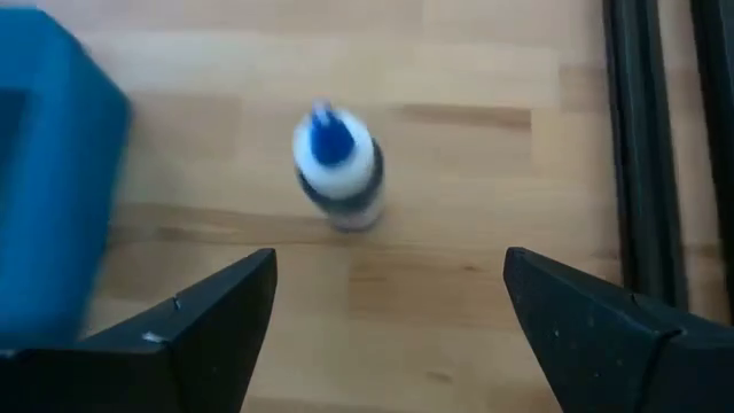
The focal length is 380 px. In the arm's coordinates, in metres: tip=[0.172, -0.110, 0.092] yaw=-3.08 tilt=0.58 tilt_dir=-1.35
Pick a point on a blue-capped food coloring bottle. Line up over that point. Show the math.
Blue-capped food coloring bottle: at (335, 164)
Where the gripper would land: (403, 277)
Gap right in the image ≈ -0.025 m
Gap up in the image ≈ 0.040 m
Image right, in the arm's axes = (cos(yaw), sin(yaw)) = (cos(-3.08), sin(-3.08)) = (-0.998, -0.062)
Image up, in the arm's axes = (-sin(yaw), cos(yaw)) = (0.062, -0.998)
Move = gap right · image right + gap up · image up = -0.025 · (-0.998, -0.062) + 0.040 · (0.062, -0.998) = (0.027, -0.038) m
New position = tip + move = (0.172, -0.110) + (0.027, -0.038) = (0.199, -0.148) m
Distance to move = √(0.027² + (-0.038)²) = 0.047 m
Already lined up (within 0.02 m)? 0.047 ≥ 0.02, so no
